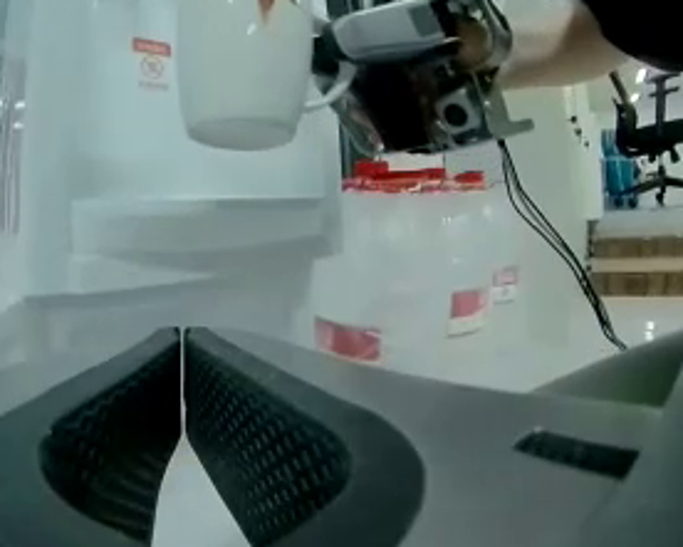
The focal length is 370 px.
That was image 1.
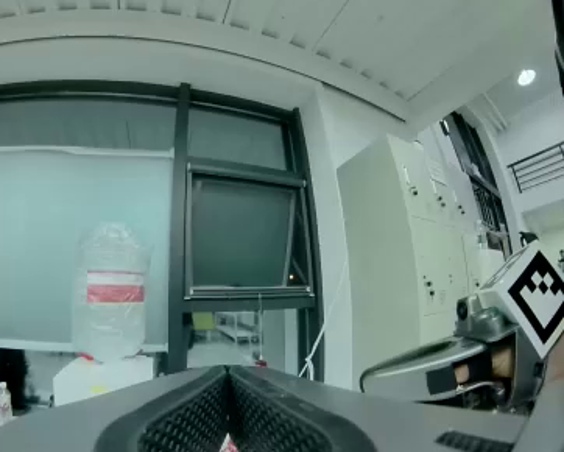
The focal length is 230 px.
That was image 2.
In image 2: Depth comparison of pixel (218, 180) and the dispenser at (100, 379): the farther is pixel (218, 180).
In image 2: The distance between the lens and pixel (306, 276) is 166.0 cm.
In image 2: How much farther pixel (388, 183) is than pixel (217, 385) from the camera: 122.7 cm.
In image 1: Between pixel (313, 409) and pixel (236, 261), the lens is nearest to pixel (313, 409).
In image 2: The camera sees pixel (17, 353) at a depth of 68.5 cm.
